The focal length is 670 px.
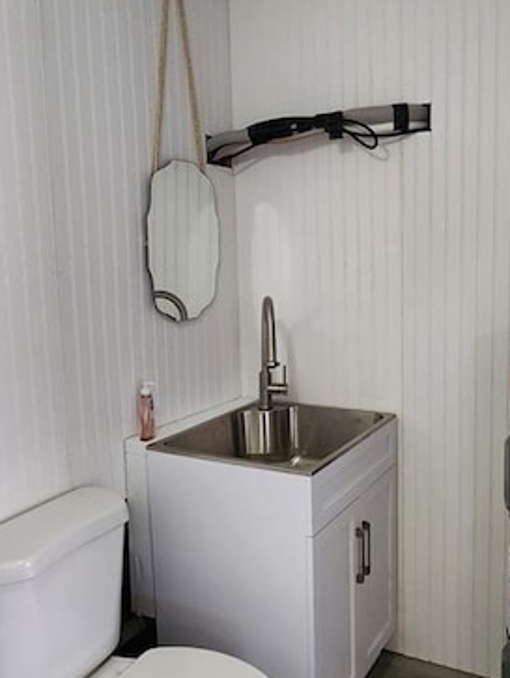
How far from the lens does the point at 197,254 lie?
90.6 inches

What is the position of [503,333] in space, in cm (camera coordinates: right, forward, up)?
(78, 203, 2)

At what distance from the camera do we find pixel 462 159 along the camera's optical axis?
6.69 feet

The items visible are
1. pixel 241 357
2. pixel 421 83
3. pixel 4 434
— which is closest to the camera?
pixel 4 434

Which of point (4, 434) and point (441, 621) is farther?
point (441, 621)

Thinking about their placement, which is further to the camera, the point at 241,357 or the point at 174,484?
the point at 241,357

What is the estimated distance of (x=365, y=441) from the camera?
2029 mm

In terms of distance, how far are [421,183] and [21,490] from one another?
1472mm

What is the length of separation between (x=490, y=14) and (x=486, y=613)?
74.3 inches

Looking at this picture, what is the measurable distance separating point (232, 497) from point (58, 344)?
0.63 m

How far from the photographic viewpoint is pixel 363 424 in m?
2.29

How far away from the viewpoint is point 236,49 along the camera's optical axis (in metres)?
2.43

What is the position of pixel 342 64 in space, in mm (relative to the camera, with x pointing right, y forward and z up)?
(304, 2206, 916)

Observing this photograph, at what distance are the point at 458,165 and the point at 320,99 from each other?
54 centimetres

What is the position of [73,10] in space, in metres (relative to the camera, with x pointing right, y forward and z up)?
(-0.48, 1.88, 0.90)

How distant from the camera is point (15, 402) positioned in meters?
1.77

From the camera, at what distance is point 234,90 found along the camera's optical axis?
2456mm

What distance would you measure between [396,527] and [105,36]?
181cm

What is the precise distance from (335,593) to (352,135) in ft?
4.64

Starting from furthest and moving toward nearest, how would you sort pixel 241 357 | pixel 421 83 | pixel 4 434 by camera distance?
pixel 241 357
pixel 421 83
pixel 4 434

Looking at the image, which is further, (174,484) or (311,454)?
(311,454)

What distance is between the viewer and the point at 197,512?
1921 mm

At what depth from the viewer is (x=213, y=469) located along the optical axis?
1.87m
